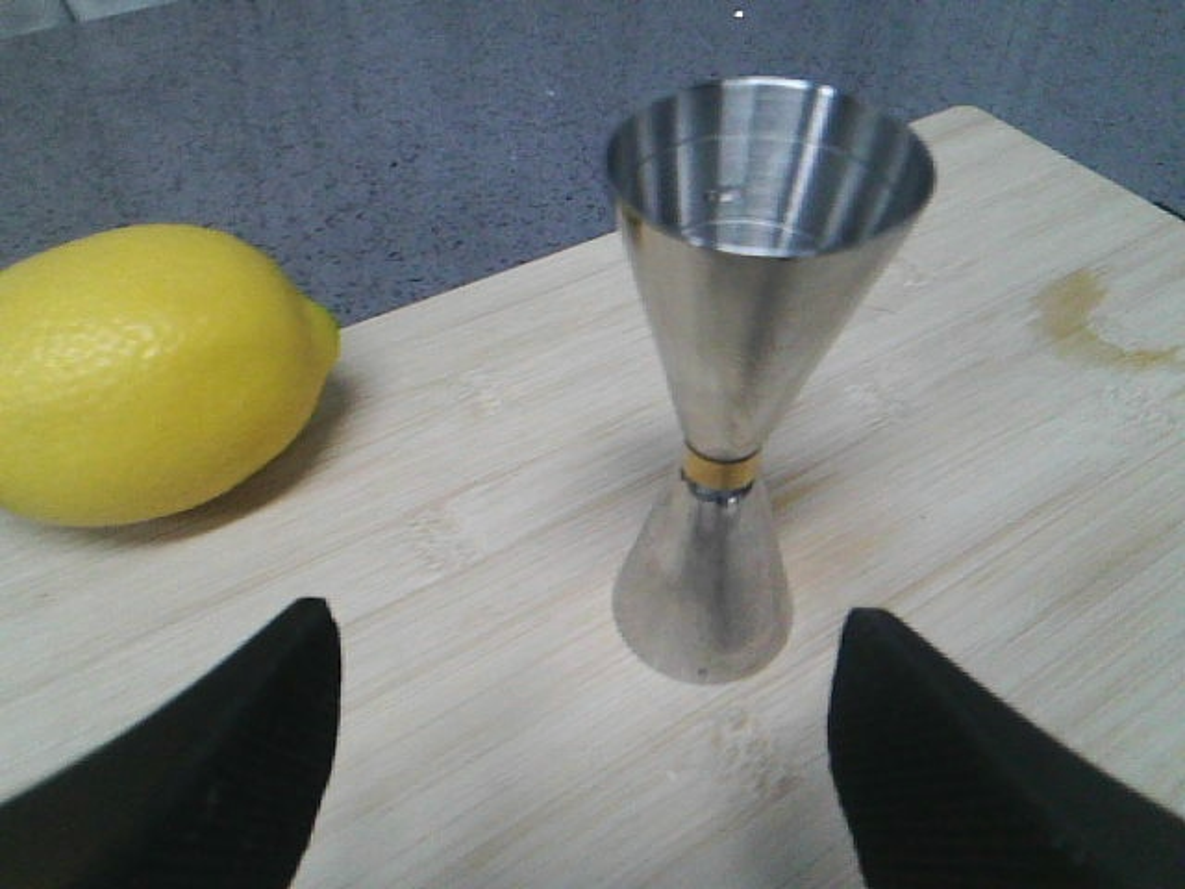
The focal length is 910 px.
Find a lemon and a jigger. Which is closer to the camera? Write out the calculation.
Lemon: at (167, 360), depth ≈ 19.5 cm
Jigger: at (767, 193), depth ≈ 14.7 cm
Compare the depths: 14.7 < 19.5
Closer: jigger
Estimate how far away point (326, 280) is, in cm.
32.4
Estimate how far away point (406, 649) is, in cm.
20.3
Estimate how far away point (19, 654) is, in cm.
20.2
